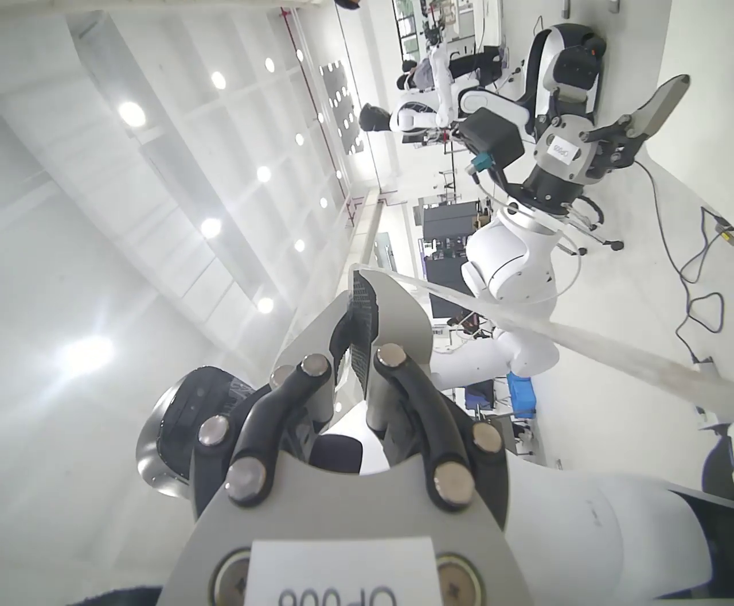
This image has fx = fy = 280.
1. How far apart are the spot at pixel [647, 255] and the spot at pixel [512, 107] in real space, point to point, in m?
1.20 m
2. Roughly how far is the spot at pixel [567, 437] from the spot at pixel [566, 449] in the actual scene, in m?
0.16 m
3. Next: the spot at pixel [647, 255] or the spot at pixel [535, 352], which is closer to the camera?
the spot at pixel [535, 352]
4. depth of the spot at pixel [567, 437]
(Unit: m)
2.26 m
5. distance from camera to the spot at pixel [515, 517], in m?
0.37 m
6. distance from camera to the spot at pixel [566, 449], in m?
2.31 m
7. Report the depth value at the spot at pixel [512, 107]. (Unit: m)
1.71 m
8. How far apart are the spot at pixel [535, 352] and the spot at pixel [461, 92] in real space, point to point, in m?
1.93 m
